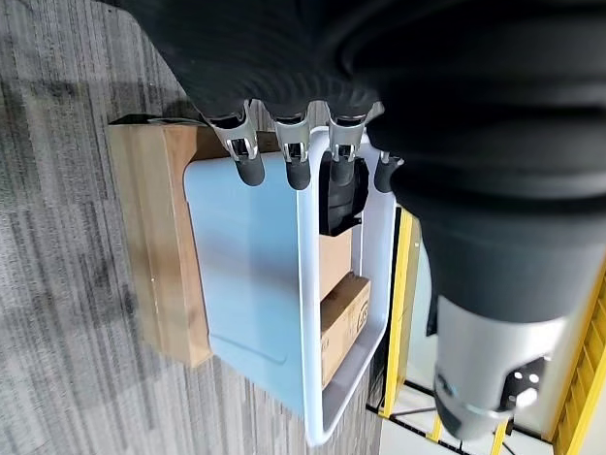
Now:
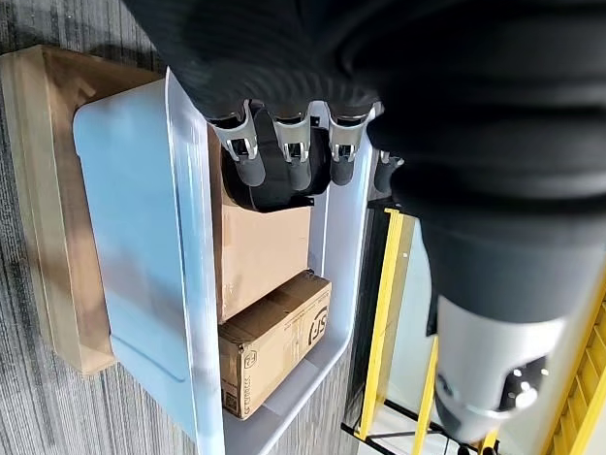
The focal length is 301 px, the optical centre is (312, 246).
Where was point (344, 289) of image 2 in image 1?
[380, 284]
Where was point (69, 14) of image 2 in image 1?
[150, 81]
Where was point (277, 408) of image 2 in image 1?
[342, 382]
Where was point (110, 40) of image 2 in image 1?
[179, 97]
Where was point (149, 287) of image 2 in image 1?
[255, 296]
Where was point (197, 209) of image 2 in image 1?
[311, 245]
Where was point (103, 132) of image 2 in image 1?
[215, 187]
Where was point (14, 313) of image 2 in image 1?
[125, 324]
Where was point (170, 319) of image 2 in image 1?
[274, 318]
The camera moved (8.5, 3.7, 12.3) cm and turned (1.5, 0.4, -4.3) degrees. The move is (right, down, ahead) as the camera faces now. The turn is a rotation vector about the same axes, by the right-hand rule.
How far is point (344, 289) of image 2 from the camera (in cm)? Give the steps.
Match in image 1: (380, 284)
Lens distortion: small
With the camera's turn undone = (380, 284) rotated by (-1.5, -0.4, 4.3) degrees = (375, 297)
Parallax in x = 375 - 344 = 31 px
Pixels from centre = 375 - 312 = 63 px
Depth = (focal length * move right - pixels from centre * move ahead) / parallax = (301 * 8.5 - 63 * 12.3) / 31 = (2558.5 - 774.9) / 31 = 1783.6 / 31 = 57.5 cm
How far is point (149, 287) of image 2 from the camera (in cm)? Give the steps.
Match in image 1: (255, 296)
Lens distortion: small
With the camera's turn undone = (255, 296) rotated by (-1.5, -0.4, 4.3) degrees = (249, 300)
Parallax in x = 249 - 149 = 100 px
Pixels from centre = 249 - 312 = -63 px
Depth = (focal length * move right - pixels from centre * move ahead) / parallax = (301 * 8.5 - (-63) * 12.3) / 100 = (2558.5 - (-774.9)) / 100 = 3333.4 / 100 = 33.3 cm
